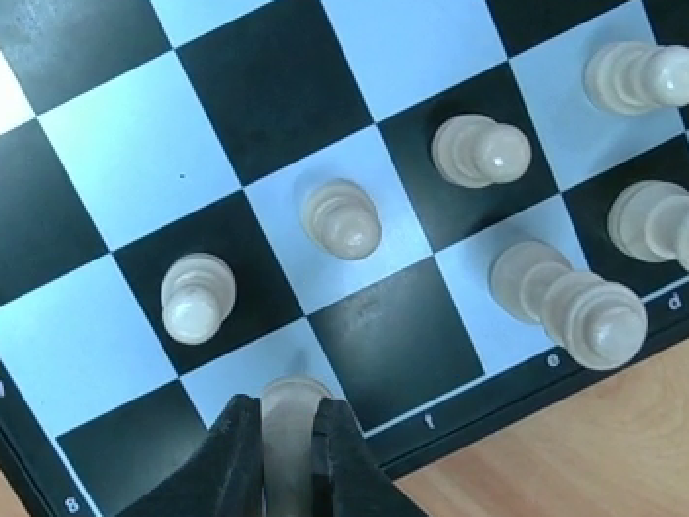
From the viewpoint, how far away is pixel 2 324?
7.09 inches

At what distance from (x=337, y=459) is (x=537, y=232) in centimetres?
9.9

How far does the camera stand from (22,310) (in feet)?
0.591

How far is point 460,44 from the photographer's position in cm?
18.1

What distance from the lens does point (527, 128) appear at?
186mm

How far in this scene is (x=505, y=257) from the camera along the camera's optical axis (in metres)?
0.189

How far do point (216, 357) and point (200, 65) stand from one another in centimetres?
6.3

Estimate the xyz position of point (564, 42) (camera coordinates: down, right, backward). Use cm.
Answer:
(-4.6, 4.7, -18.4)

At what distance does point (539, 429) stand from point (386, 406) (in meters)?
0.049

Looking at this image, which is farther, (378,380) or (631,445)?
(631,445)

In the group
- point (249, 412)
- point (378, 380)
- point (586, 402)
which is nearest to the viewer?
point (249, 412)

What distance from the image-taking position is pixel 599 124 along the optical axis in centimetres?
18.8

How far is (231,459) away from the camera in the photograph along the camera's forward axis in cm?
10.8

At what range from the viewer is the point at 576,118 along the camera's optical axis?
7.38 inches

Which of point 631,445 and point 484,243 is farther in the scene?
point 631,445

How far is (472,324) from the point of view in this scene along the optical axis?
0.193m

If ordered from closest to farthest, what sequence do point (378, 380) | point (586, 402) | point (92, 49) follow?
point (92, 49) < point (378, 380) < point (586, 402)

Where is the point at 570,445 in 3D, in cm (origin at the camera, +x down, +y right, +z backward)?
(4.9, 5.9, -22.0)

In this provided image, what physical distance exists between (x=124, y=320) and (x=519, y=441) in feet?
0.348

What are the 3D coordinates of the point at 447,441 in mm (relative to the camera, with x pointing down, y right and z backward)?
(43, 24, -197)

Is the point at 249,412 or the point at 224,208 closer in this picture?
the point at 249,412

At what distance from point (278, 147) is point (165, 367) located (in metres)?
0.054

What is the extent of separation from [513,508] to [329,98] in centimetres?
11.8
